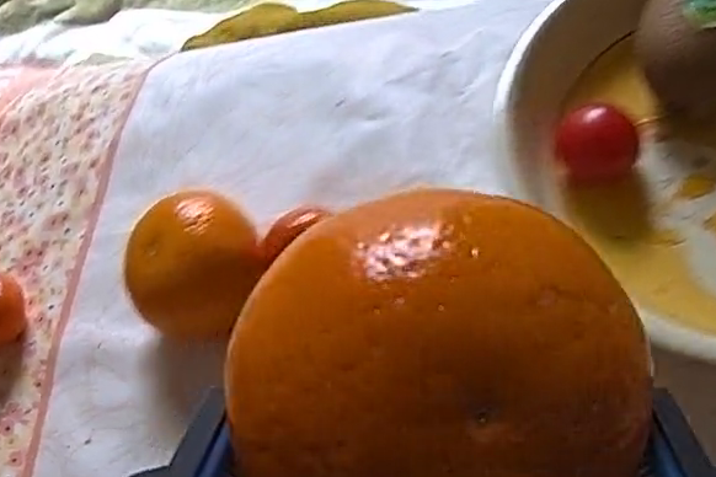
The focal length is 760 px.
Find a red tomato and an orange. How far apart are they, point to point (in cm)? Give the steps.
Red tomato: at (594, 135), depth ≈ 26.8 cm
Orange: at (437, 380), depth ≈ 8.1 cm
Offset in the image plane ≈ 7.3 cm
Depth offset = 26.8 − 8.1 = 18.7 cm
Straight-line distance = √(offset in the image plane² + depth offset²) = √(7.3² + 18.7²) = 20.1 cm
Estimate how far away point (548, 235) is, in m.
0.093
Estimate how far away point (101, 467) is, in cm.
27.3
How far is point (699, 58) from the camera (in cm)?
26.6
